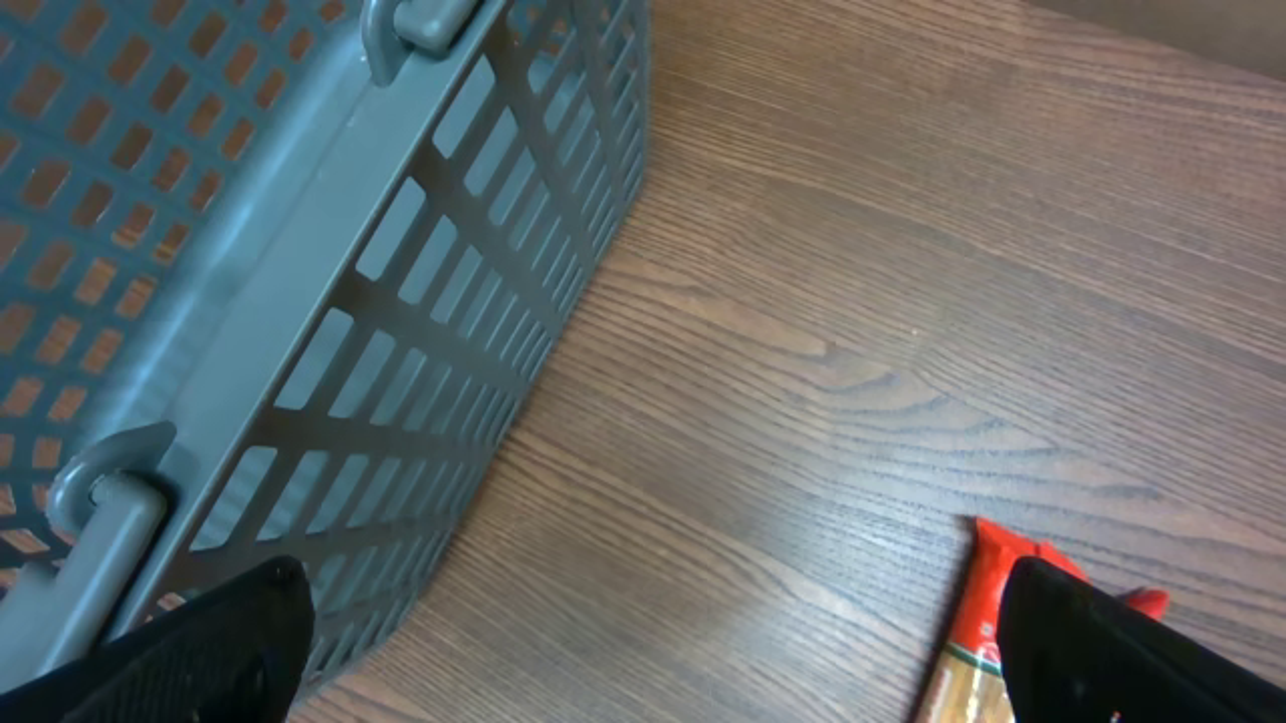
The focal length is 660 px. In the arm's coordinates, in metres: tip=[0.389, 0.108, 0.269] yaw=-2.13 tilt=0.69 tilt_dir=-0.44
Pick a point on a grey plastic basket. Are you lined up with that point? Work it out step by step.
Grey plastic basket: at (314, 203)
Spot straight below the gripper: (690, 538)
Gap right in the picture ≈ -0.068 m
Gap up in the picture ≈ 0.071 m
Picture right, in the arm's axes = (cos(yaw), sin(yaw)) = (cos(-2.13), sin(-2.13)) = (-0.531, -0.848)
Picture up, in the arm's axes = (-sin(yaw), cos(yaw)) = (0.848, -0.531)
Move = gap right · picture right + gap up · picture up = -0.068 · (-0.531, -0.848) + 0.071 · (0.848, -0.531) = (0.096, 0.020) m
Goal = tip + move = (0.389, 0.108) + (0.096, 0.020) = (0.485, 0.128) m
Distance to move = √(0.096² + 0.020²) = 0.098 m
Lined up (within 0.02 m)? 0.098 ≥ 0.02, so no
